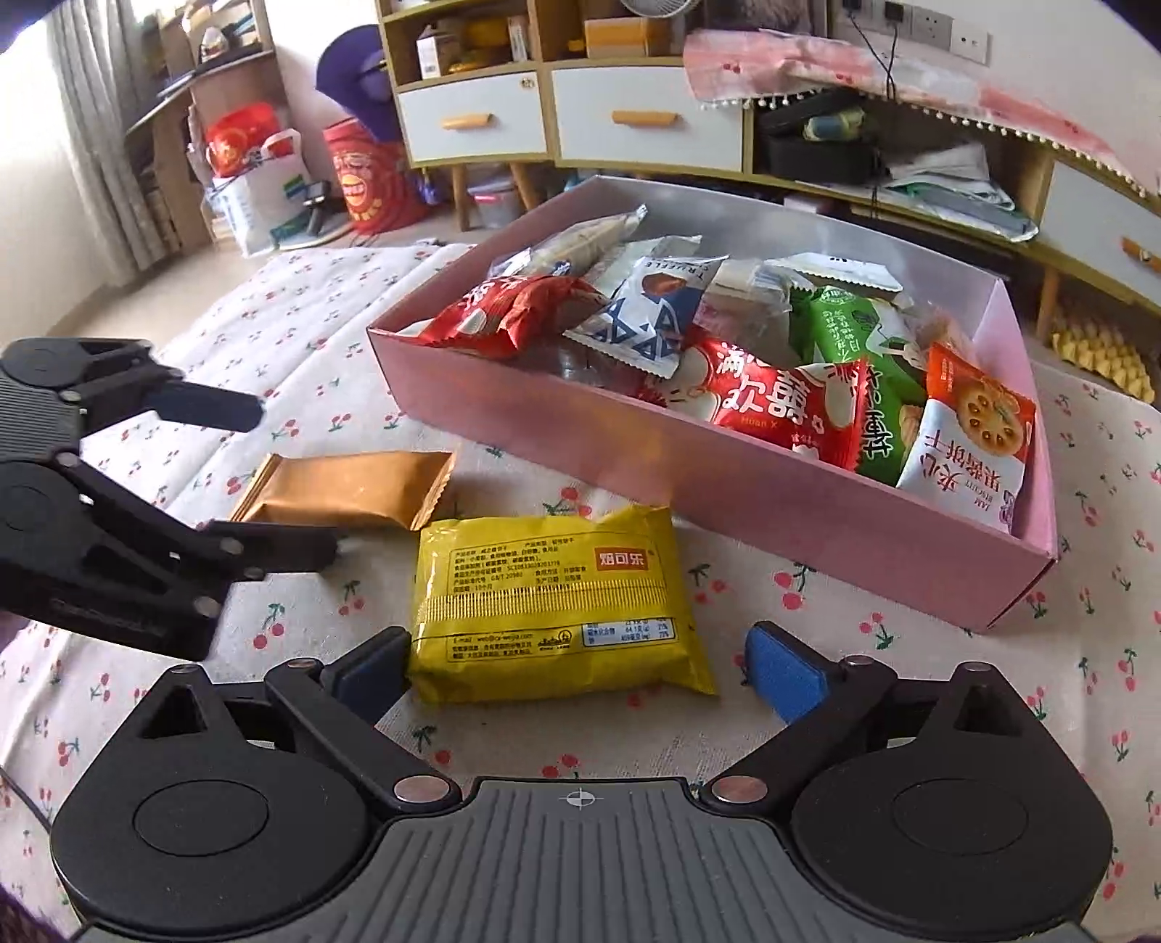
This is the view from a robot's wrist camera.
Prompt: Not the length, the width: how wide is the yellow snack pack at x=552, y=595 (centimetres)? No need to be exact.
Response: 5 centimetres

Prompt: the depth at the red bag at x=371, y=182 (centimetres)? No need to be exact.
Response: 117 centimetres

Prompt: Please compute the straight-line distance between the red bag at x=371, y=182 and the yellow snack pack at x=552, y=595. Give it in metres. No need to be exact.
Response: 1.45 metres

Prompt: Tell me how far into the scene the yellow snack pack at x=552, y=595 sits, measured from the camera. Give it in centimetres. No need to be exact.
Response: 14 centimetres

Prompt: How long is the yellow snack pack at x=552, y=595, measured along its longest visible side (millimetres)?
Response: 76 millimetres

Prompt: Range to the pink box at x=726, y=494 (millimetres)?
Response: 161 millimetres

